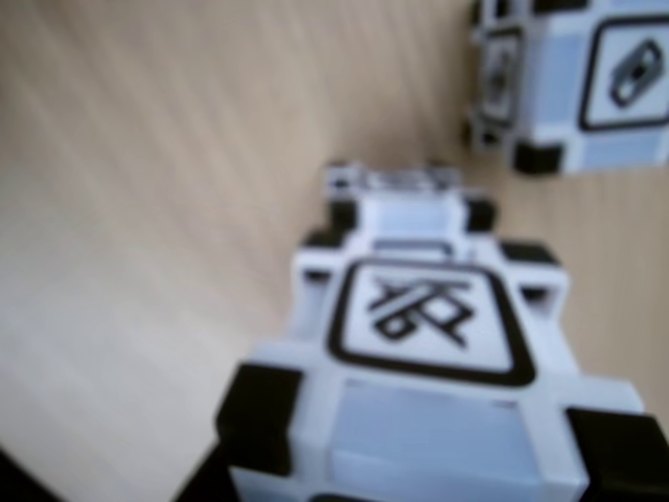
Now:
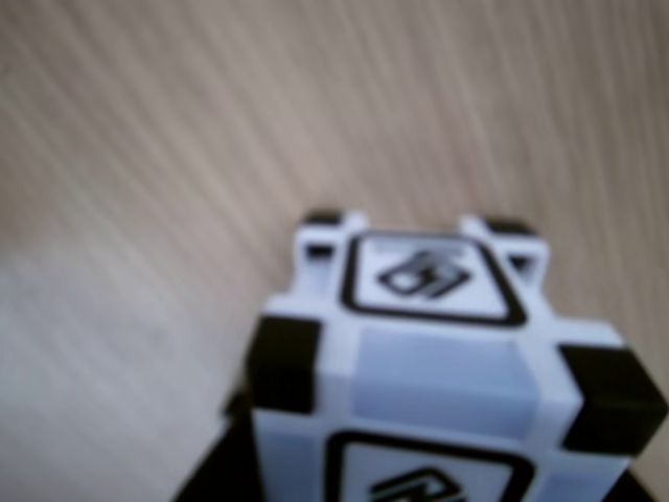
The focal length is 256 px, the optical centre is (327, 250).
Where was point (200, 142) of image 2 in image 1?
[211, 214]
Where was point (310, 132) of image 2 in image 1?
[269, 217]
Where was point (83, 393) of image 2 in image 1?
[116, 340]
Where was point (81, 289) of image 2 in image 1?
[132, 277]
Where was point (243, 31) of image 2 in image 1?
[239, 170]
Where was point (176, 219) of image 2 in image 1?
[192, 248]
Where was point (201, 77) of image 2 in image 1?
[217, 186]
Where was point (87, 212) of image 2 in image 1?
[147, 238]
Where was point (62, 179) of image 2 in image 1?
[138, 220]
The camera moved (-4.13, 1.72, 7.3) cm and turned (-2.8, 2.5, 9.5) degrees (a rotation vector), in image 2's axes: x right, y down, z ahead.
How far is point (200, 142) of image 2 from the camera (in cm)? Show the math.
Match in image 1: (211, 214)
Lens distortion: small
Without the rotation = (211, 214) rotated by (2.8, -2.5, -9.5) degrees = (191, 221)
Shift in y = 221 − 142 = 79 px
Pixels from centre = 221 − 250 = -29 px
Depth = (focal length × move down − pixels from centre × move ahead) ÷ shift = (256 × 1.72 − (-29) × 7.3) ÷ 79 = (440.32 − (-211.7)) ÷ 79 = 652.02 ÷ 79 = 8.3 cm
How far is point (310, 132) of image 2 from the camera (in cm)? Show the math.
Match in image 1: (269, 217)
Lens distortion: small
Without the rotation = (269, 217) rotated by (2.8, -2.5, -9.5) degrees = (251, 215)
Shift in y = 215 − 132 = 83 px
Pixels from centre = 215 − 250 = -35 px
Depth = (focal length × move down − pixels from centre × move ahead) ÷ shift = (256 × 1.72 − (-35) × 7.3) ÷ 83 = (440.32 − (-255.5)) ÷ 83 = 695.82 ÷ 83 = 8.4 cm
